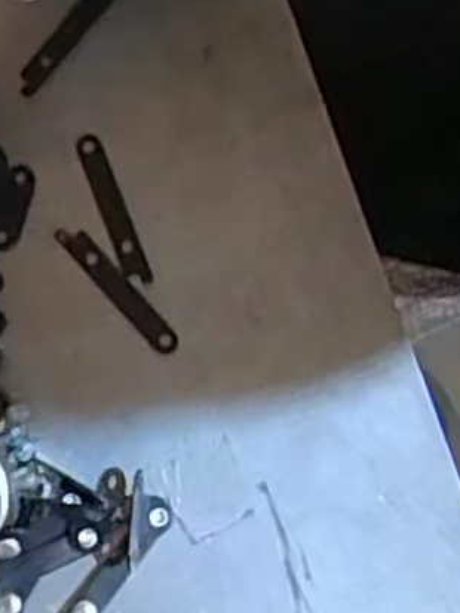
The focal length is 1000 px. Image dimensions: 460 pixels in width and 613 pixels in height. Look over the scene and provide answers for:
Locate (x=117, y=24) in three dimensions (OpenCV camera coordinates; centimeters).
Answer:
(-3.9, -9.7, 34.1)

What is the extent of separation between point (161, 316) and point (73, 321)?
0.029 metres

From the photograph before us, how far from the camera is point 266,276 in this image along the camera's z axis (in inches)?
12.91

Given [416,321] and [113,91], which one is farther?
[416,321]

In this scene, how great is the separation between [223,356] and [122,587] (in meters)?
0.078

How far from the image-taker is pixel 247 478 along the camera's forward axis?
1.058 feet

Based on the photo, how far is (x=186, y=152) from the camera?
334mm

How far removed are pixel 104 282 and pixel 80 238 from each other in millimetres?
17

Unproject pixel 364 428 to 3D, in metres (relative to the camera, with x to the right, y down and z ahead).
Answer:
(0.043, 0.038, 0.321)

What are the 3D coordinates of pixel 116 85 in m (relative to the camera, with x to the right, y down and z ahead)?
(-0.039, -0.076, 0.340)

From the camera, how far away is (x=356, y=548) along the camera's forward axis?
12.51 inches

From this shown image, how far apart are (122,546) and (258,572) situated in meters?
0.043

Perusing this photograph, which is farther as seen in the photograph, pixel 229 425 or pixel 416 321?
pixel 416 321

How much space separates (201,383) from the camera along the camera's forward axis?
32.6 cm

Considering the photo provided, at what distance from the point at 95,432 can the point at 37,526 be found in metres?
0.034

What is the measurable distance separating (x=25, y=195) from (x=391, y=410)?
0.459 ft

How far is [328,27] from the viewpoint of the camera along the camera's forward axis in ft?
1.795

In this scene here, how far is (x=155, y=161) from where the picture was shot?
335mm

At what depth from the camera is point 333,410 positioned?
322 mm

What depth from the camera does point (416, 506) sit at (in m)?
0.319
